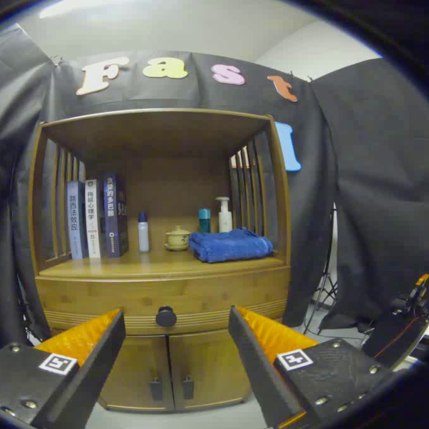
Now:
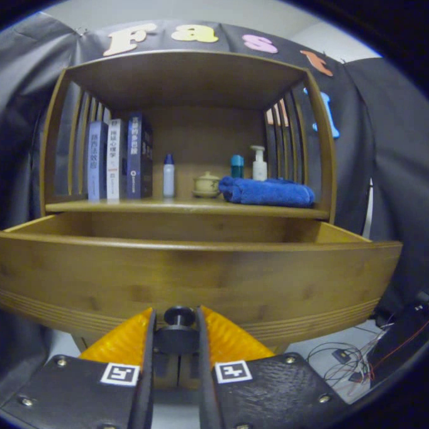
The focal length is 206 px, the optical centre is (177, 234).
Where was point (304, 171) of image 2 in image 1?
[264, 218]
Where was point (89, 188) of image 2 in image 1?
[72, 248]
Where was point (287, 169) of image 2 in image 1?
[249, 214]
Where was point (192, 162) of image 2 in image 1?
[164, 216]
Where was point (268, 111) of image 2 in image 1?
[232, 157]
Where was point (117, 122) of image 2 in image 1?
[93, 183]
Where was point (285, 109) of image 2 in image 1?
[247, 156]
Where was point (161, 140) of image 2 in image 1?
[133, 192]
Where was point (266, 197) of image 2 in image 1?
[229, 255]
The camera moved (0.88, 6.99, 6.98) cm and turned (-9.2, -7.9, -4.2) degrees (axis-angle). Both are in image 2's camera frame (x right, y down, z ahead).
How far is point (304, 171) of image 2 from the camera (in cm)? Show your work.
Same point in image 1: (264, 218)
Lens distortion: too large to triangulate
Depth by eye: about 37.8 cm
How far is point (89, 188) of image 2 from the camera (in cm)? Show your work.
Same point in image 1: (72, 248)
Lens distortion: too large to triangulate
Depth by eye: about 49.0 cm
